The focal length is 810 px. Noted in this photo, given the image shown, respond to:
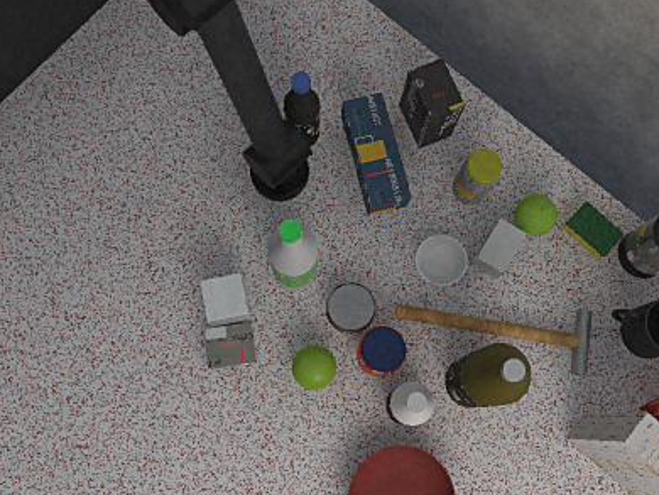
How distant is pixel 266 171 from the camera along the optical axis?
51.22 inches

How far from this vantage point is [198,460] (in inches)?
53.02

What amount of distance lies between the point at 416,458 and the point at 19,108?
92.7cm

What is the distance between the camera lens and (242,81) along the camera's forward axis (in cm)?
110.4

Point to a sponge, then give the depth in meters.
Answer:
[592, 230], 1.407 meters

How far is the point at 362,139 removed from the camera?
1393 mm

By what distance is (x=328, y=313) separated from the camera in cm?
136.8

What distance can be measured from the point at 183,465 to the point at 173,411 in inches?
3.51

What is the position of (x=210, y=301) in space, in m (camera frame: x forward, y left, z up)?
(1.333, 0.194, -0.088)

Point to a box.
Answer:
(375, 154)

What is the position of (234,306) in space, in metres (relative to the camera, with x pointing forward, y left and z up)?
(1.332, 0.156, -0.096)

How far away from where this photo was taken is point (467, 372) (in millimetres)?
1179

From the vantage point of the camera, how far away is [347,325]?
1.363 metres

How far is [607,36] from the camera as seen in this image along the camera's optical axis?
1.498 meters

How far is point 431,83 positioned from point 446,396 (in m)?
0.524
